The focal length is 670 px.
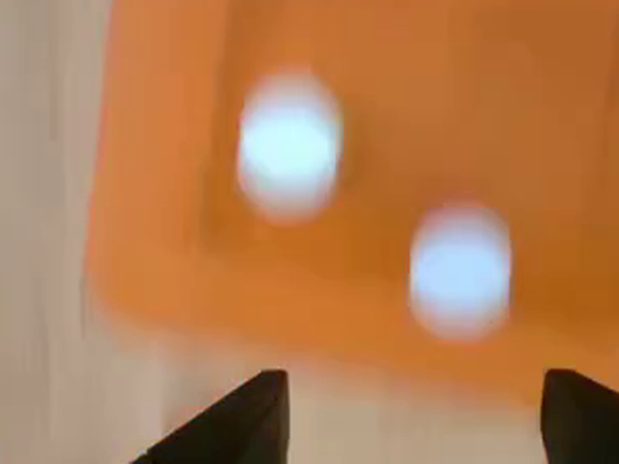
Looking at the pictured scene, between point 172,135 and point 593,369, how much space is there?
0.570ft

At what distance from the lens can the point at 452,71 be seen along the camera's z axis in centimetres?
22.9

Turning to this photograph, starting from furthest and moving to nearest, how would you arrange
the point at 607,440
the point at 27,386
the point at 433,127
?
the point at 27,386 → the point at 433,127 → the point at 607,440

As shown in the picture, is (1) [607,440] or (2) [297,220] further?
(2) [297,220]

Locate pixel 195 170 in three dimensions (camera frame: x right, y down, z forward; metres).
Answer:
(-0.040, -0.021, 0.246)

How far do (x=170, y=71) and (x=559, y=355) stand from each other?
0.564ft

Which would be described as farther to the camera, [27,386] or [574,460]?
[27,386]

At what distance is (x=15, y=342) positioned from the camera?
0.265 m

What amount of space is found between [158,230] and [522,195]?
132 mm

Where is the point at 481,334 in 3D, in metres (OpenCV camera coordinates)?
(0.063, 0.037, 0.239)

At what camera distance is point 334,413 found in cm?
25.1

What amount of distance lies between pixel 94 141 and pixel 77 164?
0.035 ft

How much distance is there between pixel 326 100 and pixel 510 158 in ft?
0.218

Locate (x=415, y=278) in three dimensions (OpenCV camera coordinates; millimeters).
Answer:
(38, 17, 240)

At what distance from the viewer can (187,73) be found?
0.242 m

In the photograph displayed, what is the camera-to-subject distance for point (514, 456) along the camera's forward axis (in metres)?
0.244

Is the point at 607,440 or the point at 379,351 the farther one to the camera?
the point at 379,351

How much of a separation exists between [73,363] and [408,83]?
0.541 ft

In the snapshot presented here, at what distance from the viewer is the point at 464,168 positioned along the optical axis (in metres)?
0.233

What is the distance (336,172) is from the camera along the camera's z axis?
9.40 inches

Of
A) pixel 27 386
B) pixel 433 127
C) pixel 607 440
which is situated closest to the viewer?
pixel 607 440

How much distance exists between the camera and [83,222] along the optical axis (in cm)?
25.5

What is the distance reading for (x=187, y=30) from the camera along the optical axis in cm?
24.0
